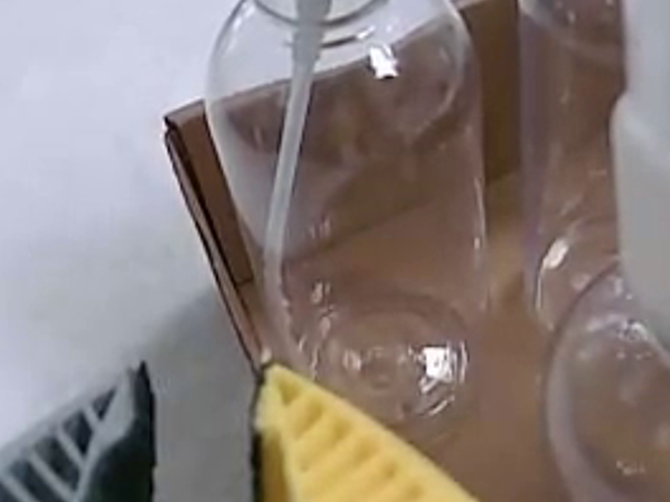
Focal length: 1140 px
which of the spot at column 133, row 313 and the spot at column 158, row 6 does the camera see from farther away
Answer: The spot at column 158, row 6 is further away.
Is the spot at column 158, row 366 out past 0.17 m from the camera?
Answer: Yes.
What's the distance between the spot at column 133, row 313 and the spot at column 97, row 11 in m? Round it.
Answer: Just about 0.11 m.
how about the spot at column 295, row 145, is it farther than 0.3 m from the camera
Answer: No.
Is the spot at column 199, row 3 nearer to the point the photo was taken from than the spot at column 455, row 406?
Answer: No.
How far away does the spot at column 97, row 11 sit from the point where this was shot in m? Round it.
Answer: Its depth is about 0.32 m.
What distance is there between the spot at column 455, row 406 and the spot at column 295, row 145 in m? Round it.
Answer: It comes to 0.08 m.
